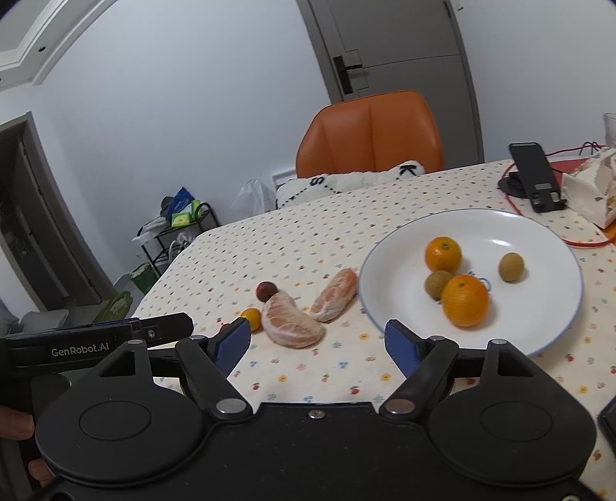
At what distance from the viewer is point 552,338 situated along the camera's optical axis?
13.8cm

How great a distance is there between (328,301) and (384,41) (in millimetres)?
1675

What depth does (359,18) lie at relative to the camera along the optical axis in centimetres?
123.1

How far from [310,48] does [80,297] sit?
3.216m

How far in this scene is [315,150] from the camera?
2.901ft

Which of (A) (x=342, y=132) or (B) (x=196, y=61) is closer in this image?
(A) (x=342, y=132)

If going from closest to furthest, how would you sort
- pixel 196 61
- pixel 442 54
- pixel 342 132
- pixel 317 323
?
pixel 317 323
pixel 342 132
pixel 442 54
pixel 196 61

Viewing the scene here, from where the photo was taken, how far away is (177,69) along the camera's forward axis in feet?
4.763

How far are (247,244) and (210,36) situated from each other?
1.675m

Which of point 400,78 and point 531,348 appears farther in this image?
point 400,78

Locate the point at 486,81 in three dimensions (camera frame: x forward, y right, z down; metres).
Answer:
(1.171, 0.940, -0.952)

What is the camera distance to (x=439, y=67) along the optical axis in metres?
1.336

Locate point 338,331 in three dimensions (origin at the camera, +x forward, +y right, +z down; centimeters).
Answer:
(26.8, 2.0, 7.3)

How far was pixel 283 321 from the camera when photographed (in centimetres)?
27.3

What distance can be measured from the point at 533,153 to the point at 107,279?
10.253ft

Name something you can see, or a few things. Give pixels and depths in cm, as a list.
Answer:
- phone holder [533, 175]: 32.2 cm
- white plate [539, 231]: 22.9 cm

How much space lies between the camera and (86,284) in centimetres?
220.5

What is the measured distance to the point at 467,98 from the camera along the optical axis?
1410 millimetres
